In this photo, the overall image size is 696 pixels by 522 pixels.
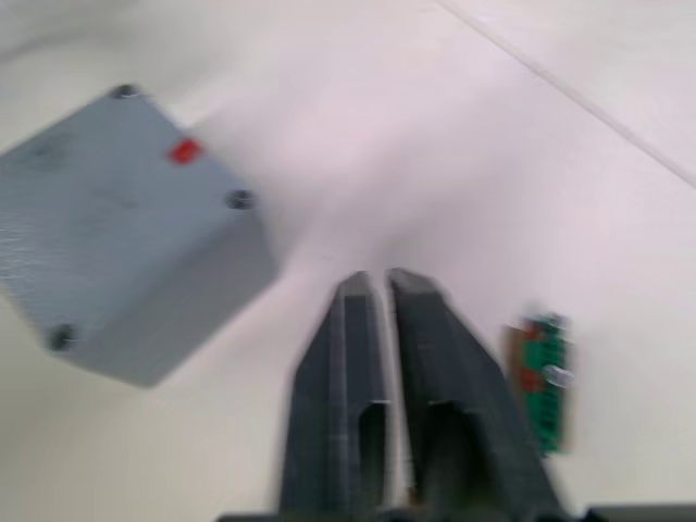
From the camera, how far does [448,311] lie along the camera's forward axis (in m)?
0.078

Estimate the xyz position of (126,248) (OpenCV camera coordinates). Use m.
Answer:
(-0.063, -0.002, 0.121)

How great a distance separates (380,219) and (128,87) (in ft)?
0.361

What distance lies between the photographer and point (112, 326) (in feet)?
0.378

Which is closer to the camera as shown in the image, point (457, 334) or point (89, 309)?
point (457, 334)

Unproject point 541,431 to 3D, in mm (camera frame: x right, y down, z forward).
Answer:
(67, 60, 145)

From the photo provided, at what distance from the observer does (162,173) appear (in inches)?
5.23

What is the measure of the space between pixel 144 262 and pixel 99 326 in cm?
2.0

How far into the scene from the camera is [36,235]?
0.118 metres

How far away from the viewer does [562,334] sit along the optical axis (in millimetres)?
157

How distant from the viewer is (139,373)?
0.143 m

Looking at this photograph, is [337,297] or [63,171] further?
[63,171]

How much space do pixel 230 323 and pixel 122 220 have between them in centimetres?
6.4

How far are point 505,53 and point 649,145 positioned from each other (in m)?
0.093

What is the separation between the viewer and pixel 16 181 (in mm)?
124

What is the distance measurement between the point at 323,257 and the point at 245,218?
0.057m

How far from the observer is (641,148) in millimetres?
211

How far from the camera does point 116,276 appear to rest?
117 mm

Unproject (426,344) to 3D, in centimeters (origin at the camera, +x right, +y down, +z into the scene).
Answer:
(1.3, 1.4, 7.0)

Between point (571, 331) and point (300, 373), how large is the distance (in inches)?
5.51
